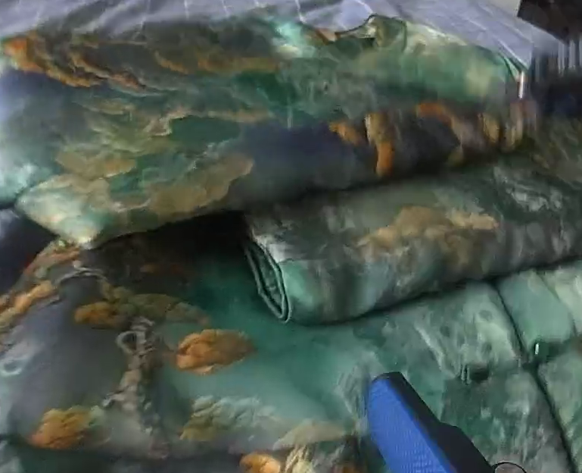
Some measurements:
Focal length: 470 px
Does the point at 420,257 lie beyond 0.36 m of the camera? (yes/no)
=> No
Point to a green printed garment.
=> 152,424
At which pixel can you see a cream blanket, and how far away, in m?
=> Not visible
